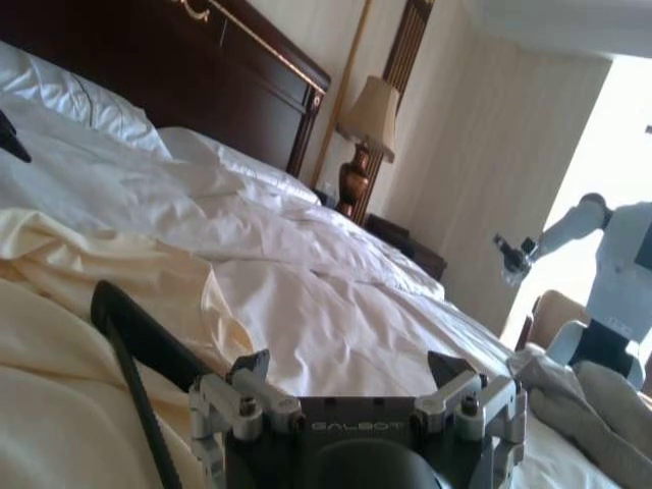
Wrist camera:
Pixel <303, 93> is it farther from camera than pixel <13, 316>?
Yes
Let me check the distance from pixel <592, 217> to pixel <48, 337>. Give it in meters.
1.70m
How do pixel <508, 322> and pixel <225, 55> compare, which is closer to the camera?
Pixel <225, 55>
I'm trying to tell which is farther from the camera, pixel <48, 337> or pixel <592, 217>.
Pixel <592, 217>
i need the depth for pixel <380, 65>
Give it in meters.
2.44m
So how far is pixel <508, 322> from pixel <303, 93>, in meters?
2.31m
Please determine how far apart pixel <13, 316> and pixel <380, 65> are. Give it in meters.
2.48m
